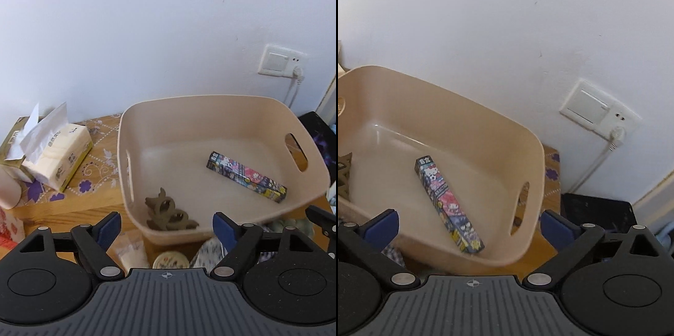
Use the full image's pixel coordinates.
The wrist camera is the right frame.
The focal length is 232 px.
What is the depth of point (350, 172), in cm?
31.1
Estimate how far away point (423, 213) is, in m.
0.312
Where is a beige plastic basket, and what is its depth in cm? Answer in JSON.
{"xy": [419, 90], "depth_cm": 32.0}
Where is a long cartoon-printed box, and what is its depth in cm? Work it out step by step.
Location: (448, 203)
Opposite edges: (437, 211), (457, 200)
Apparent span = √((457 − 437)² + (211 − 200)²) = 23 px
True span ≈ 3.2 cm
Distance from the camera = focal length × true span / apparent span = 232 × 3.2 / 23 = 32.3 cm
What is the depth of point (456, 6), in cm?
33.4
